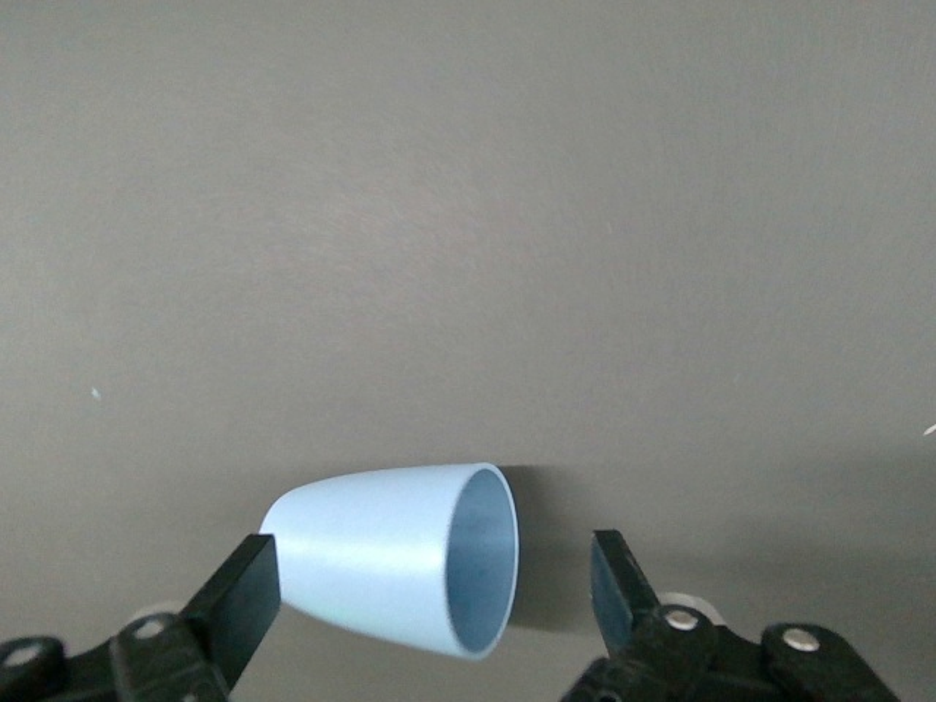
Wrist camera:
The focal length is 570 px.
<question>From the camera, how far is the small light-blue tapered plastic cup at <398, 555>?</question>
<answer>Roughly 21.8 centimetres.</answer>
